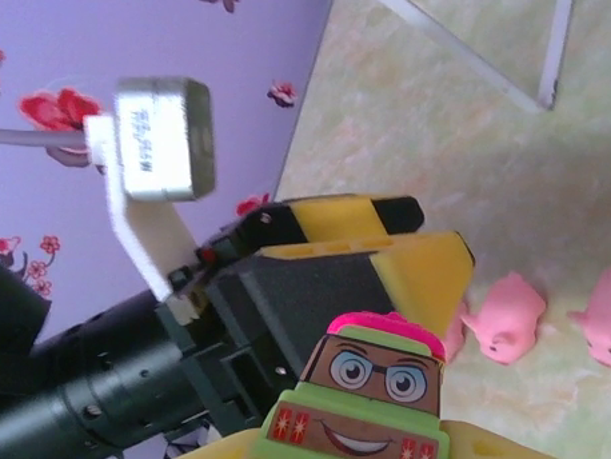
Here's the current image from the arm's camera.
Input: how far away is the point at (547, 351) from the camera in this shot
[inches] Leave out the unit.
Output: 10
Input: dist the point at (166, 80) to the point at (582, 192), in inches? Leave out the unit.
Output: 9
Input: How far are the point at (251, 422) and the point at (547, 351) from each other, in inches? Leave out the unit.
Output: 7
